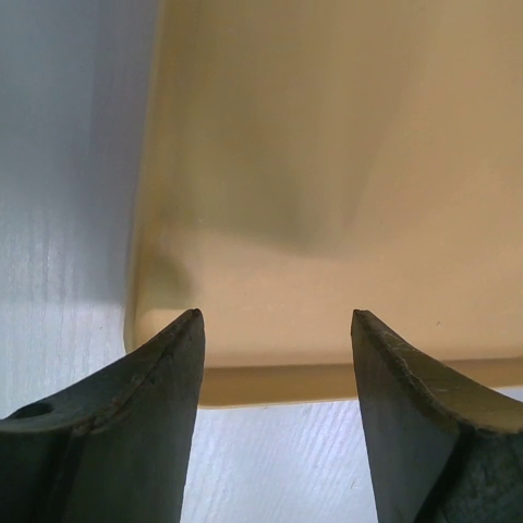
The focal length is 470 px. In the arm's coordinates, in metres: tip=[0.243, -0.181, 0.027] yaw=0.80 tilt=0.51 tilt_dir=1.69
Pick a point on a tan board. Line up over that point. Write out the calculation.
Tan board: at (413, 153)
Going straight down, the gripper lands at: (258, 288)
Error right in the image ≈ 0.055 m
Error up in the image ≈ 0.044 m
Image right, in the arm's axes = (cos(yaw), sin(yaw)) = (cos(0.80), sin(0.80)) = (0.697, 0.717)
Image up, in the arm's axes = (-sin(yaw), cos(yaw)) = (-0.717, 0.697)
Move = error right × image right + error up × image up = 0.055 × (0.697, 0.717) + 0.044 × (-0.717, 0.697) = (0.007, 0.070) m
New position = tip + move = (0.243, -0.181) + (0.007, 0.070) = (0.250, -0.111) m
Distance to move = √(0.007² + 0.070²) = 0.070 m
Lined up before moving (within 0.02 m)? 0.070 ≥ 0.02, so no
